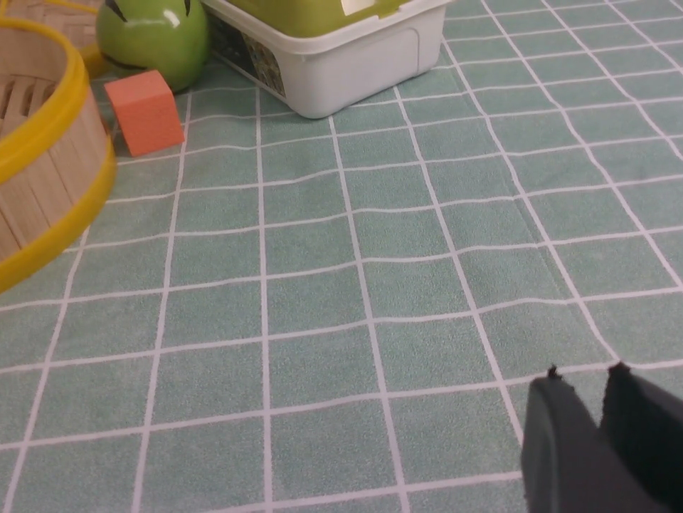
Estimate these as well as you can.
Depth of the point at (122,128) from the viewer (mm)? -> About 391mm.
Depth of the point at (16,241) from the viewer (mm)? -> About 315mm.
Depth of the point at (37,211) from the viewer (mm)? -> About 320mm.
Depth of the point at (491,335) from the viewer (mm)? -> About 279mm.
Depth of the point at (674,196) from the viewer (mm)? -> About 338mm.
